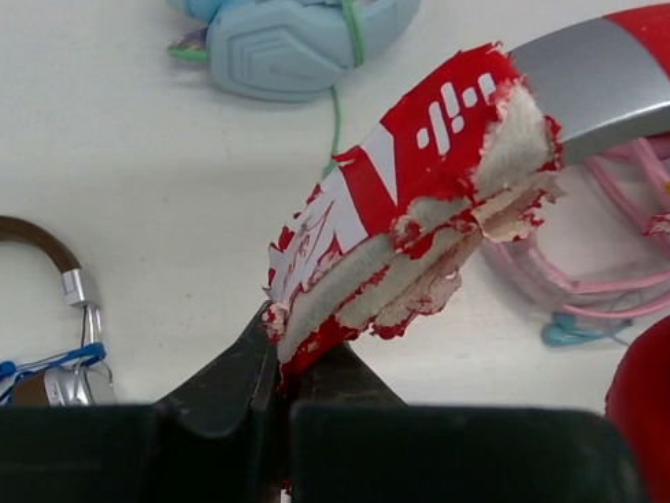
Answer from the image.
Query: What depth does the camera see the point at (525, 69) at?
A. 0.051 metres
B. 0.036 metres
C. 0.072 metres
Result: C
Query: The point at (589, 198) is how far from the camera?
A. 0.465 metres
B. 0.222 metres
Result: A
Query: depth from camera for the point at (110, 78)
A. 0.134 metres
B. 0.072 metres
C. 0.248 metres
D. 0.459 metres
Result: D
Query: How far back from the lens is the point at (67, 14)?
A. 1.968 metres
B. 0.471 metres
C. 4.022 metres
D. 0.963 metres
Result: B
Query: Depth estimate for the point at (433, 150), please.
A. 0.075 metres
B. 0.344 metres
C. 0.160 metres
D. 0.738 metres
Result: A
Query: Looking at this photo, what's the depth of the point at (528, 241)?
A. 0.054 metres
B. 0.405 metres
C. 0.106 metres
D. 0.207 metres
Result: B
